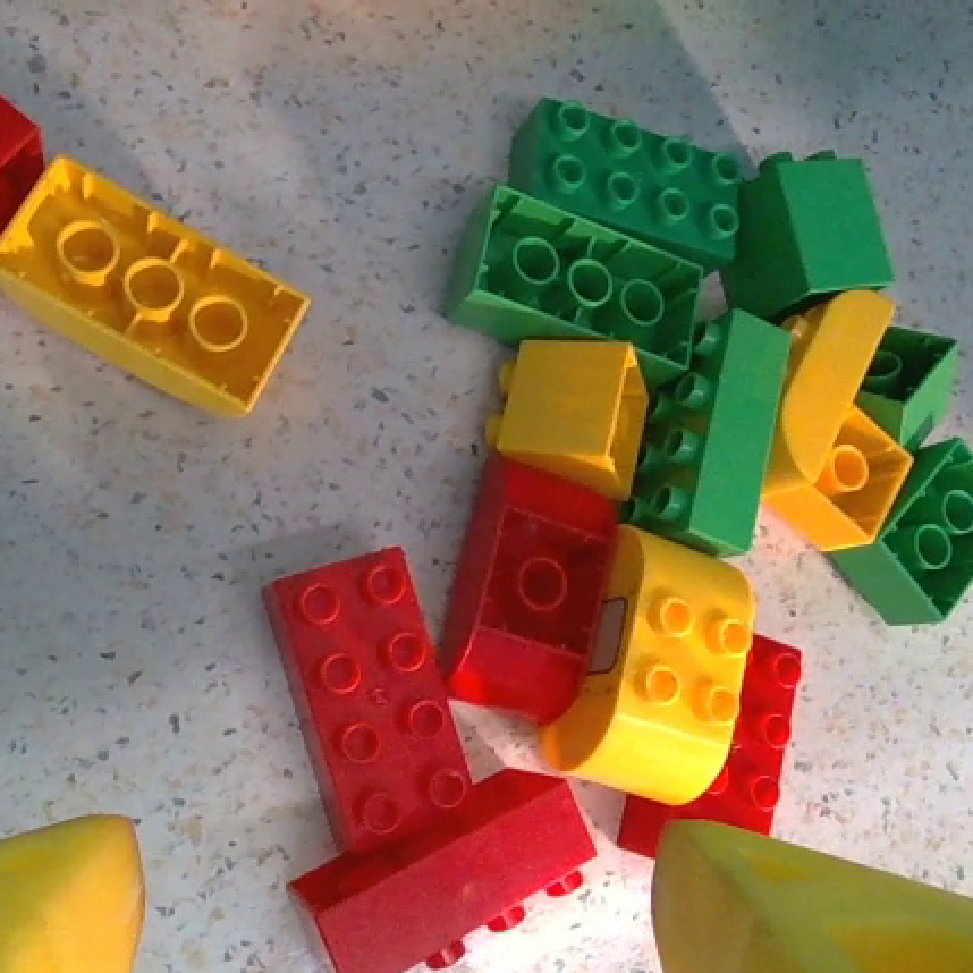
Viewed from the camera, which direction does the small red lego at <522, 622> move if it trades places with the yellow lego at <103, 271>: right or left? left
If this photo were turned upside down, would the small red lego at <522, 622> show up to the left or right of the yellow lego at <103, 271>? left
